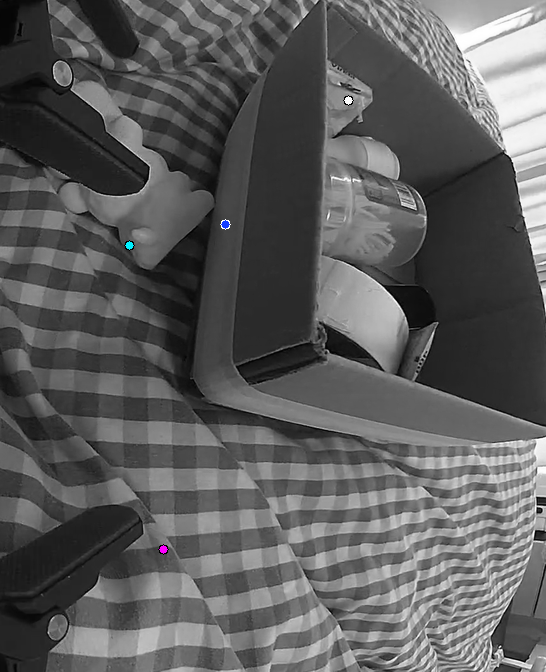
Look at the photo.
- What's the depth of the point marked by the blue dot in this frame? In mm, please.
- about 165 millimeters
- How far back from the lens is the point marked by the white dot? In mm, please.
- about 206 millimeters
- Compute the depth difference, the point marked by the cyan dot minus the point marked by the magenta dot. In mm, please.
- about 47 millimeters
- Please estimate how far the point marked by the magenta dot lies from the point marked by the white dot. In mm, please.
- about 252 millimeters
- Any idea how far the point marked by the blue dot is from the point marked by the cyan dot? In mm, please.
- about 44 millimeters
